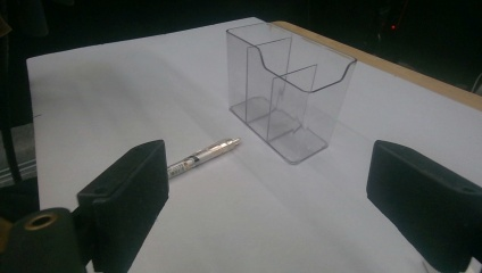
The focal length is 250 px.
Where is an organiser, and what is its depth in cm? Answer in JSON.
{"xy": [290, 90], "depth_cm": 21.2}
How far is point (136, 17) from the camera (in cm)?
63.8
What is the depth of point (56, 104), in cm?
33.0
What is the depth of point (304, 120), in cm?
21.8
